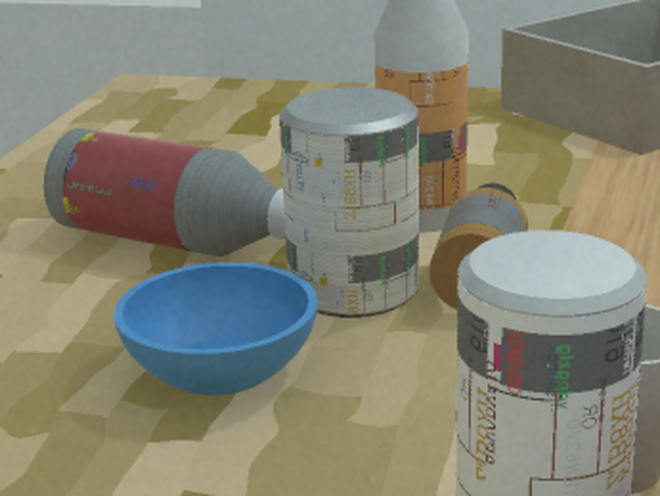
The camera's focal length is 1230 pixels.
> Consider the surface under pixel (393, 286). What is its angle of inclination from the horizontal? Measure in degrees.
Roughly 90 deg
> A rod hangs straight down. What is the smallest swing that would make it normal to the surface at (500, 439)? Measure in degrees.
Roughly 90 deg
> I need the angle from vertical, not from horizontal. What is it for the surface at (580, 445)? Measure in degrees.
Roughly 0 deg
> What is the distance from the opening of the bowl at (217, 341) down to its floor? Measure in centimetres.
Roughly 3.3 cm
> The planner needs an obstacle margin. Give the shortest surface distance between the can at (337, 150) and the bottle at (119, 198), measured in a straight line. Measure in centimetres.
Roughly 0.6 cm
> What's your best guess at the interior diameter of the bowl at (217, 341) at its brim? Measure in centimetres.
Roughly 9.2 cm
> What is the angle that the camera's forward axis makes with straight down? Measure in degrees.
Roughly 66 deg
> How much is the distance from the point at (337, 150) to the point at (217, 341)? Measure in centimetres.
Roughly 11.8 cm
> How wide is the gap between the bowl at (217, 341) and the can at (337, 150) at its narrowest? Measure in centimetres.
Roughly 2.2 cm
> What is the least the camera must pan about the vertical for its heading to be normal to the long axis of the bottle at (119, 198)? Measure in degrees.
Roughly 28 deg
